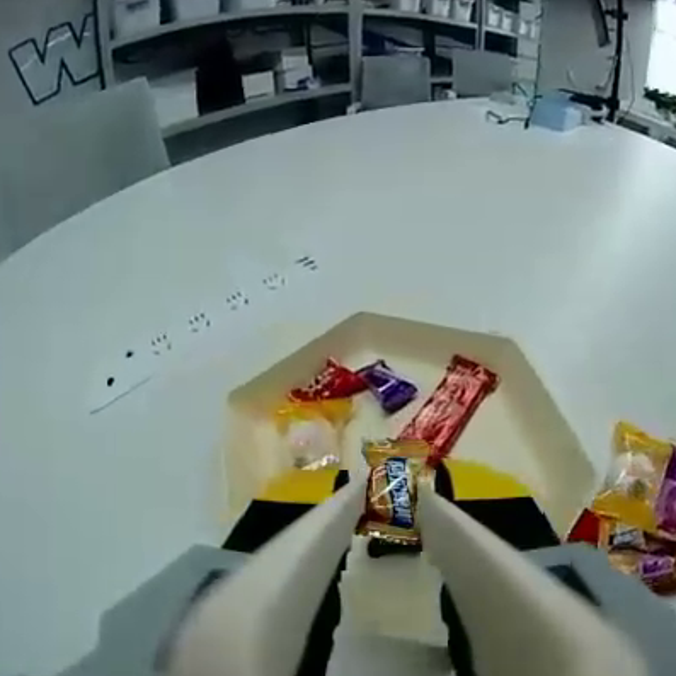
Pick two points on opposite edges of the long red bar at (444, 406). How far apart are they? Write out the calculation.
Real size ≈ 3.0 cm
Edges: (429, 395), (468, 423)
Size in the image = √((468 − 429)² + (423 − 395)²) = 48 px
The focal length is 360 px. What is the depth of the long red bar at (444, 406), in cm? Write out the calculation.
Depth = focal length × real size / size in the image = 360 × 3.0 / 48 = 22.5 cm
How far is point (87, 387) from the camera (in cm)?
23.0
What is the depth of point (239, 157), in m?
0.664
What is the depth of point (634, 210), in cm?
49.0
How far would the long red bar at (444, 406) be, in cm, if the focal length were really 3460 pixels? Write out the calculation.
Depth = focal length × real size / size in the image = 3460 × 3.0 / 48 = 216.2 cm
